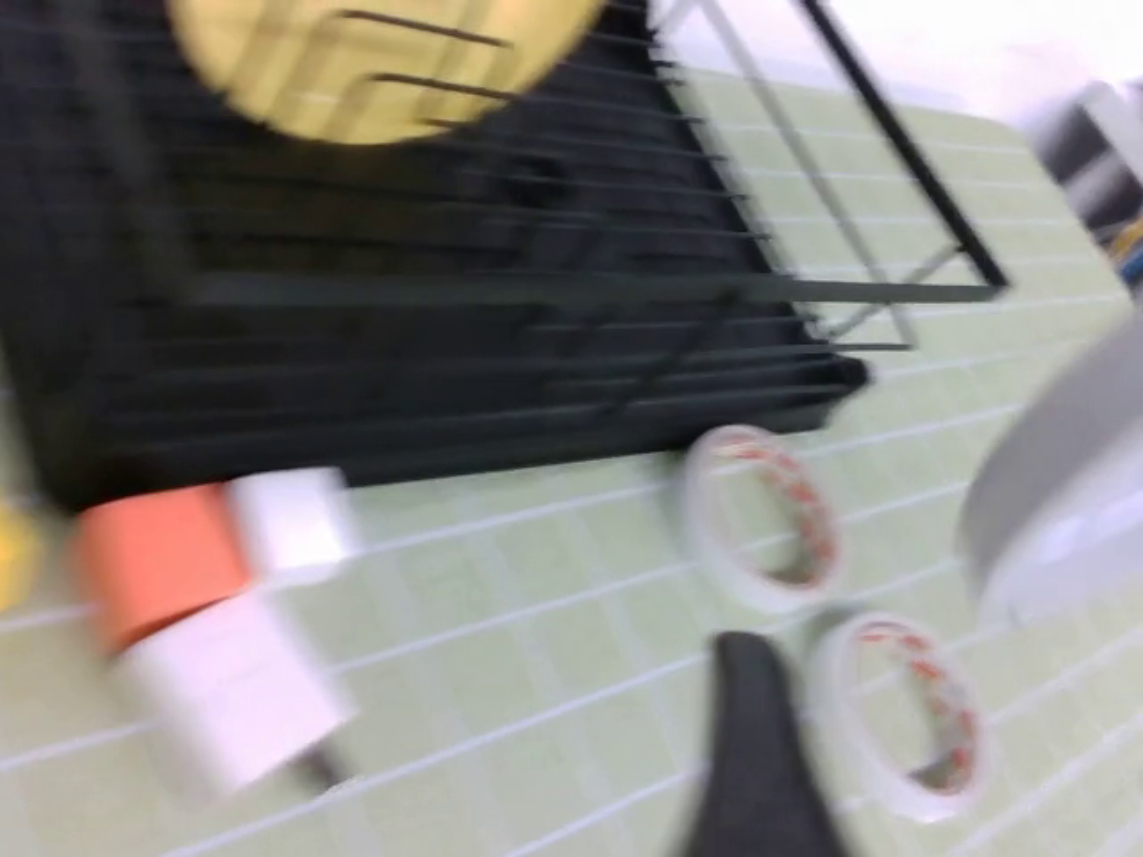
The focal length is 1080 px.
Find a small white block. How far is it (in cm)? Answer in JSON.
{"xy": [292, 513], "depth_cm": 36.7}
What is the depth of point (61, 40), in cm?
43.5
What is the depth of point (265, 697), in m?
0.329
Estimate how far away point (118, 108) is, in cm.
29.6
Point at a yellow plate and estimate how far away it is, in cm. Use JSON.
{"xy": [315, 70], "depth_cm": 44.7}
